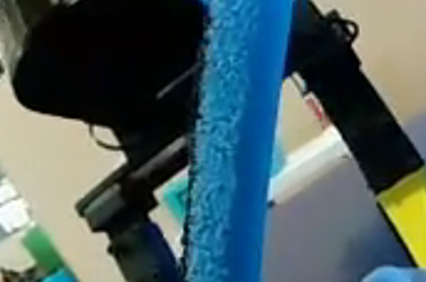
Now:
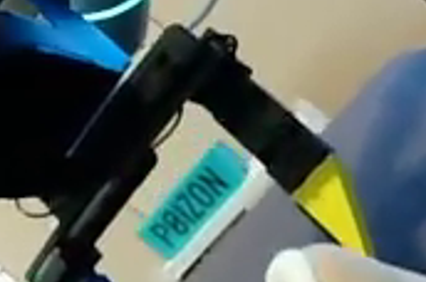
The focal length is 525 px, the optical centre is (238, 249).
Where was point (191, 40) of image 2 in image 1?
[316, 16]
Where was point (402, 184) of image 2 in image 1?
out of view
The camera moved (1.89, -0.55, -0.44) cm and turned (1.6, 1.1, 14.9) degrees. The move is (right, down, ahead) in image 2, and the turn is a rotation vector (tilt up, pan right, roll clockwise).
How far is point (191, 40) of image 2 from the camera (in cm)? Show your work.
Match in image 1: (316, 16)
Lens distortion: too large to triangulate
Estimated depth ≈ 18.0 cm
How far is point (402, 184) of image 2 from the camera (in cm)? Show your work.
Match in image 1: out of view, so can't triangulate
Estimated depth ≈ 43.1 cm
